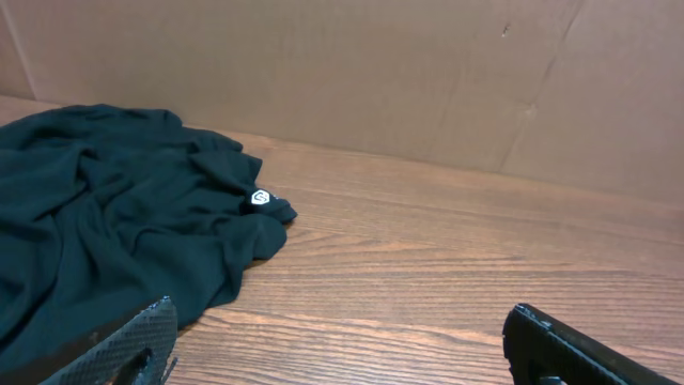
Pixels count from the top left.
### Is the black shirt @ x=107, y=224 at a shallower depth than pixel x=286, y=236? Yes or no?
yes

### Going by depth from the camera, is pixel x=576, y=56 the nearer one relative to pixel x=346, y=355? Yes or no?
no

### From where the camera sits, does pixel x=532, y=162 lie nearer than pixel x=76, y=117? Yes or no?
no

### What's the range from the camera to pixel x=210, y=264?
Pixel x=210, y=264 has a depth from the camera of 29.3cm.

